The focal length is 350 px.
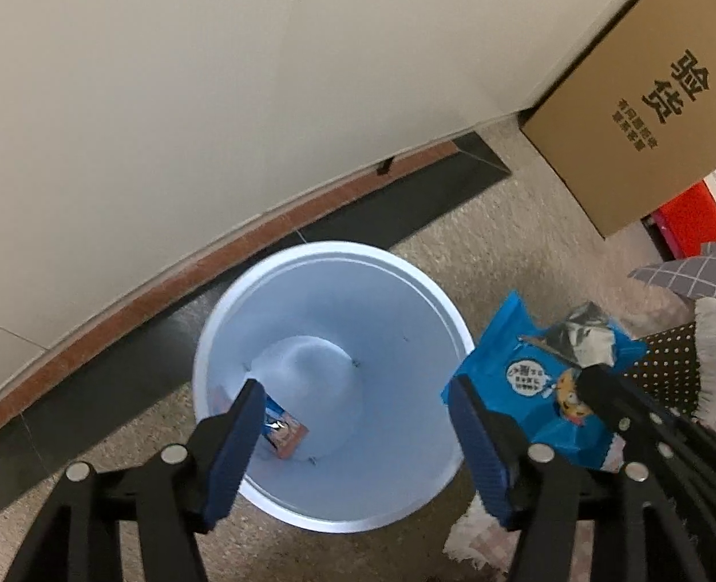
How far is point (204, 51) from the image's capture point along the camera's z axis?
0.195m

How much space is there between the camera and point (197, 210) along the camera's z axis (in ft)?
1.245

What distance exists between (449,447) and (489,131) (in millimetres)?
870

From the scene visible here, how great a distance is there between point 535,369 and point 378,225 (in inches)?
20.83

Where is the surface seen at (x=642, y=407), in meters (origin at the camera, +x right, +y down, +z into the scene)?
(0.113, 0.046, 0.100)

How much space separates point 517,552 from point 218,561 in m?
0.548

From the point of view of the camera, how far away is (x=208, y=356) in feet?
0.804

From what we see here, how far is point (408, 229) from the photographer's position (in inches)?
26.29

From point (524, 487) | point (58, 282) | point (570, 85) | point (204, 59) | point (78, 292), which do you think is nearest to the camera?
point (524, 487)

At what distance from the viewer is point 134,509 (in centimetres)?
5.8

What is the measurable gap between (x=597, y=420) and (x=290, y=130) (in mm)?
386

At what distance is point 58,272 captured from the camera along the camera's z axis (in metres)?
0.267

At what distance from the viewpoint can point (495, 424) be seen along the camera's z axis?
0.288 ft

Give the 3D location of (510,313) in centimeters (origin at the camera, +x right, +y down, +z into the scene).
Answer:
(7.6, 1.1, 16.3)

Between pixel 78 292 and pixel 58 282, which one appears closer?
pixel 58 282

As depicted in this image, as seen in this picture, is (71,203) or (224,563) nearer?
(71,203)

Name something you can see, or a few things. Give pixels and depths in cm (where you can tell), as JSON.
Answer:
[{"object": "cream cabinet wall", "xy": [180, 84], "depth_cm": 20.8}, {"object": "pale blue round bin", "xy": [410, 324], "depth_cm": 36.3}, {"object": "brown cardboard box", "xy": [655, 107]}]

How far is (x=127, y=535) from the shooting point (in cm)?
35.4
